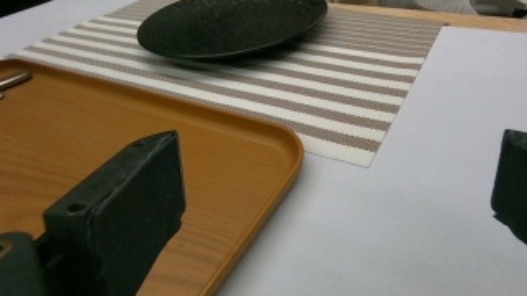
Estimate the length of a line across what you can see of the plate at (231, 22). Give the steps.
Actual size ≈ 20.2 cm
Edges: (137, 35), (327, 8)
Size in pixels = √((327 - 137)² + (35 - 8)²) = 192 px
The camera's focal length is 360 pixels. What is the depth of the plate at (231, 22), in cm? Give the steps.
Distance = focal length · actual size / size in pixels = 360 · 20.2 / 192 = 37.9 cm
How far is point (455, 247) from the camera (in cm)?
17.0
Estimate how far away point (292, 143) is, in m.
0.228
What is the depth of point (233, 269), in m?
0.171
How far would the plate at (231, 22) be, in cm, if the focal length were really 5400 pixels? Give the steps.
Distance = focal length · actual size / size in pixels = 5400 · 20.2 / 192 = 568.1 cm
